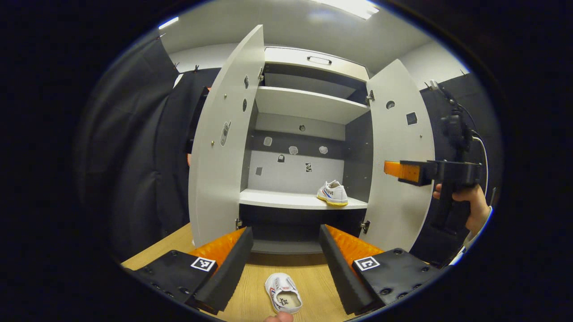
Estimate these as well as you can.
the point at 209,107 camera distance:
17 cm.
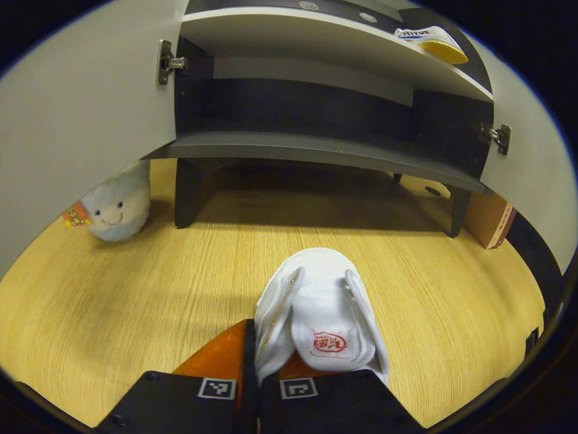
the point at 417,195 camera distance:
47 cm.
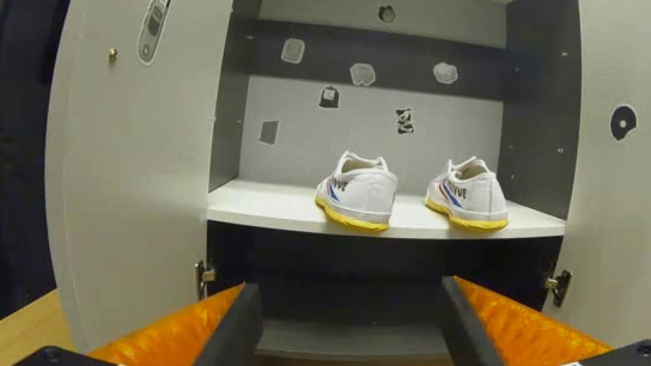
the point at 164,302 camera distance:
31 cm.
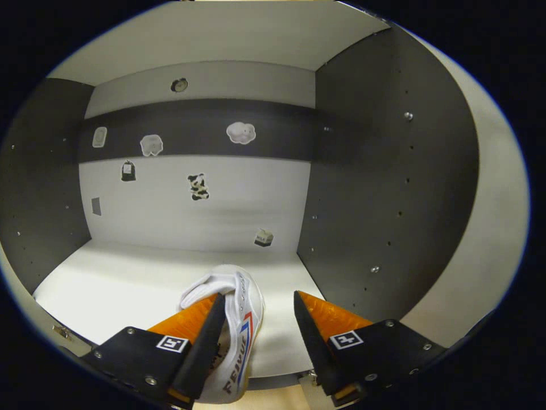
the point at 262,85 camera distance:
25 cm.
